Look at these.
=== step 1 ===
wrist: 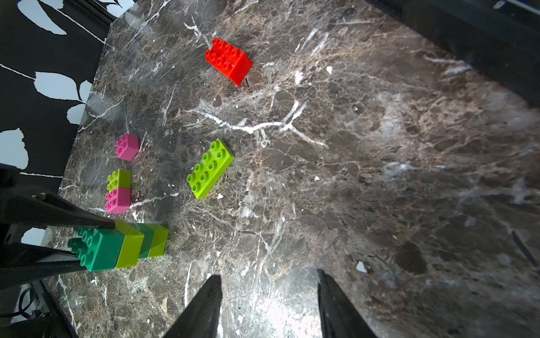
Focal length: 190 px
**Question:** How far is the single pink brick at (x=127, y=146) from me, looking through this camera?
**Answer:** Approximately 32.5 centimeters.

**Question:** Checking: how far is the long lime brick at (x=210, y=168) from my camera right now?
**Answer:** Approximately 21.8 centimeters.

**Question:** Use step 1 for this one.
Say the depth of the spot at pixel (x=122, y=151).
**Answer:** Approximately 33.1 centimeters.

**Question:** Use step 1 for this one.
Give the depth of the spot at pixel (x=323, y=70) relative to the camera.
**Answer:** Approximately 18.0 centimeters.

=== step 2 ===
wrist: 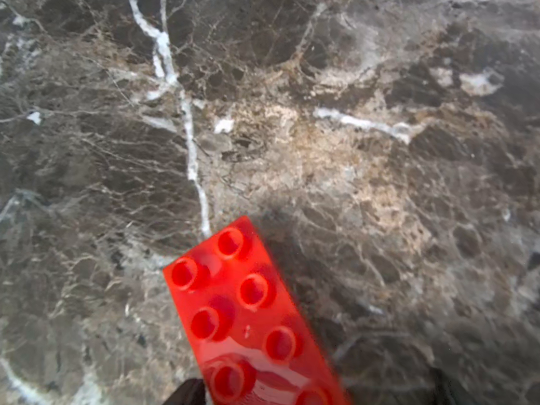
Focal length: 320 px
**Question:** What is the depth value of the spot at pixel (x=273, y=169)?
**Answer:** Approximately 13.5 centimeters.

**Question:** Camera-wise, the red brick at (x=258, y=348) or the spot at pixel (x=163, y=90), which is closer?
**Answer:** The red brick at (x=258, y=348).

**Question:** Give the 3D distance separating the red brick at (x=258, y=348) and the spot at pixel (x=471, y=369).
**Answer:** Approximately 6.6 centimeters.

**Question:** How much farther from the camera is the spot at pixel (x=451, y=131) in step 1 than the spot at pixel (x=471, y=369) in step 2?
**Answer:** 3.1 centimeters.

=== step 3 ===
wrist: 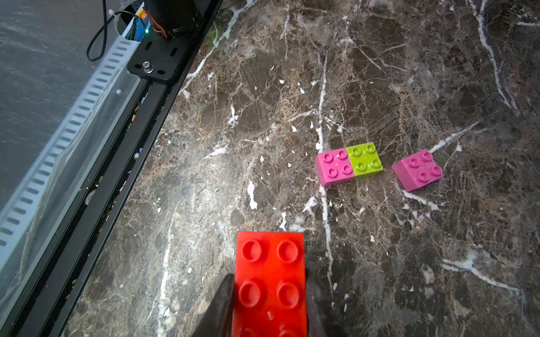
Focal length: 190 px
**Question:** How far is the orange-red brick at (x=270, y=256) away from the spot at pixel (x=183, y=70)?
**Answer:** Approximately 27.8 centimeters.

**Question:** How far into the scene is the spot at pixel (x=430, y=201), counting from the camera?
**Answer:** Approximately 20.8 centimeters.

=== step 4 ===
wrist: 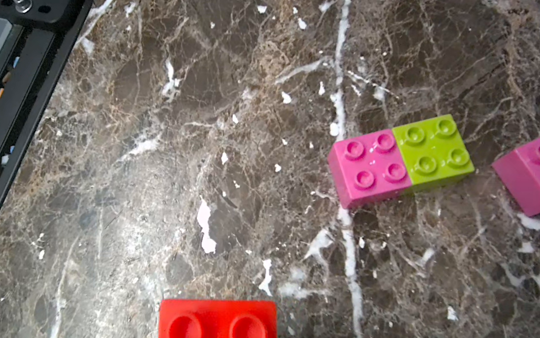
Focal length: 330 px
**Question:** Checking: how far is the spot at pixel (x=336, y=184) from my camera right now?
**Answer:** Approximately 20.1 centimeters.

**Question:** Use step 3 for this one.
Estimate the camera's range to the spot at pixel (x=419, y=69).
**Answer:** Approximately 25.8 centimeters.

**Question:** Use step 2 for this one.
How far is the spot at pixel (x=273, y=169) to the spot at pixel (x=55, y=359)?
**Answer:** Approximately 10.4 centimeters.

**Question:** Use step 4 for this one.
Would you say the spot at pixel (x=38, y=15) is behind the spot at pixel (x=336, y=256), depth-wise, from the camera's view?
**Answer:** Yep.

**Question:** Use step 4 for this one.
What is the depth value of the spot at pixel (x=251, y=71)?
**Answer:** Approximately 23.0 centimeters.

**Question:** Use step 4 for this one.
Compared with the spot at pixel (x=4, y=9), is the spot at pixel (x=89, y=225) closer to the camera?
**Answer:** Yep.

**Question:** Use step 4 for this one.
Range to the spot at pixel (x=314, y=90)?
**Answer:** Approximately 22.6 centimeters.

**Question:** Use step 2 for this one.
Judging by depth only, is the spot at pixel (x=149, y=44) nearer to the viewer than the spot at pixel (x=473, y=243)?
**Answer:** Nope.

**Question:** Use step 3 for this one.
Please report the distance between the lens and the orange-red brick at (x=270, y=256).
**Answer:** Approximately 8.4 centimeters.

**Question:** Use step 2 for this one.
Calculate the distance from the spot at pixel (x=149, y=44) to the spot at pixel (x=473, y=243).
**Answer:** Approximately 17.8 centimeters.

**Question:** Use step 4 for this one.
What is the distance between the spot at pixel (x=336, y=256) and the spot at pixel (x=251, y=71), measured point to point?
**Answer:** Approximately 12.4 centimeters.

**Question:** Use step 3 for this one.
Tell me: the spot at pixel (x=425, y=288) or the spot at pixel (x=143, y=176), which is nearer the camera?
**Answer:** The spot at pixel (x=425, y=288).

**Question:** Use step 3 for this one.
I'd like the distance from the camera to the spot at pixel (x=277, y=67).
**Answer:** Approximately 26.5 centimeters.

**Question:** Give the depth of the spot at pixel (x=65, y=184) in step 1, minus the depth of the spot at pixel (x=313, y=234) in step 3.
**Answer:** 32.3 centimeters.

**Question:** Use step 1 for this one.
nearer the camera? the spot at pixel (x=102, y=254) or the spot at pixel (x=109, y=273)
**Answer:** The spot at pixel (x=102, y=254).

